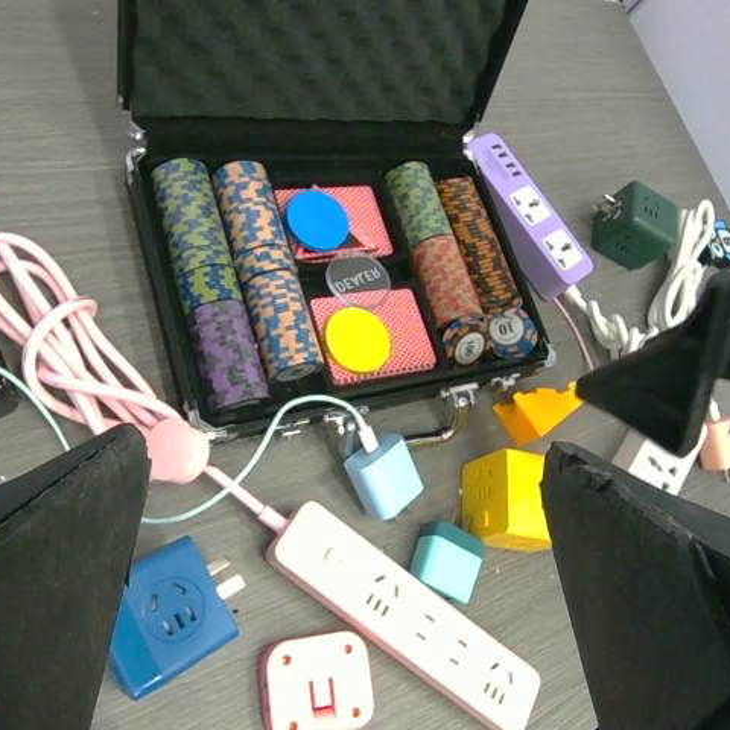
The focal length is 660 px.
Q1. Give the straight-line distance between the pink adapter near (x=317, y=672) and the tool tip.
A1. Approximately 0.293 m.

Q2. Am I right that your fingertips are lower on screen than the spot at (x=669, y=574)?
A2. No.

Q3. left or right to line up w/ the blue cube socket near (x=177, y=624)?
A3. Left.

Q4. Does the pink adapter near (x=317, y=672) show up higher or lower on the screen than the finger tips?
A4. Lower.

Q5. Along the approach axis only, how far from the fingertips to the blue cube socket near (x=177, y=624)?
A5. Approximately 0.031 m.

